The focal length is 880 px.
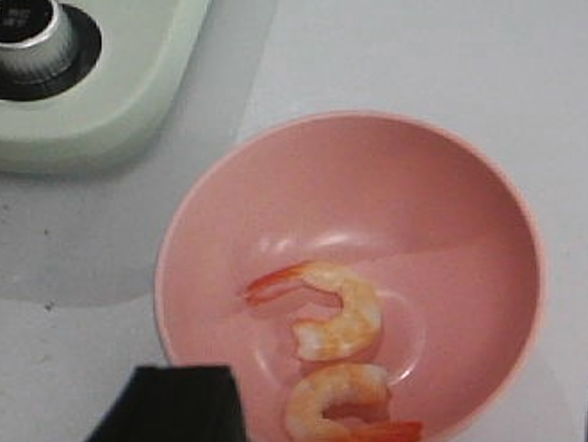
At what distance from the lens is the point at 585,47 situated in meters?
0.419

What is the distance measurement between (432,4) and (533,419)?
0.218 m

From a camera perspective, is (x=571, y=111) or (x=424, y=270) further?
(x=571, y=111)

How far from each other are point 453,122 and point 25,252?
0.643 ft

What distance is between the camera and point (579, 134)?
393 millimetres

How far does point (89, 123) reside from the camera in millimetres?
346

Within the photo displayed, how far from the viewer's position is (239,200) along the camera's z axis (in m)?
0.340

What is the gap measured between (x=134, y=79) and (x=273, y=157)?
65mm

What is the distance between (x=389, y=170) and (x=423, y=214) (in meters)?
0.023

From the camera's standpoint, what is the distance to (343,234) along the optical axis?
1.180 ft

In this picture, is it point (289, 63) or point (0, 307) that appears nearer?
point (0, 307)

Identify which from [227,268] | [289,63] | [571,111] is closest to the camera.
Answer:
[227,268]

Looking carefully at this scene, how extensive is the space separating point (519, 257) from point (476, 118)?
4.36 inches

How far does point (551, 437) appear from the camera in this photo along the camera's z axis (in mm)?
326

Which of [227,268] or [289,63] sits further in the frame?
[289,63]

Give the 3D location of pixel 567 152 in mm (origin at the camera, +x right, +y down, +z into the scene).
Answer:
(125, -31, 389)

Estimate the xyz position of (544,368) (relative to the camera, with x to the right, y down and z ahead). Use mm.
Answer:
(99, 58, 340)

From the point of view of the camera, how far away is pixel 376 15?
440 mm

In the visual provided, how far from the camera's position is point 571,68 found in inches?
16.26

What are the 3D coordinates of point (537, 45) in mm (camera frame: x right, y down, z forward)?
(120, -87, 422)

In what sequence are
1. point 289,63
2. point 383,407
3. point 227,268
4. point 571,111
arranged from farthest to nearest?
point 289,63 > point 571,111 > point 227,268 > point 383,407

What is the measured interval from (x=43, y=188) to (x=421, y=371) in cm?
18.8

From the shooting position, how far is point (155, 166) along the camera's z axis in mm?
405
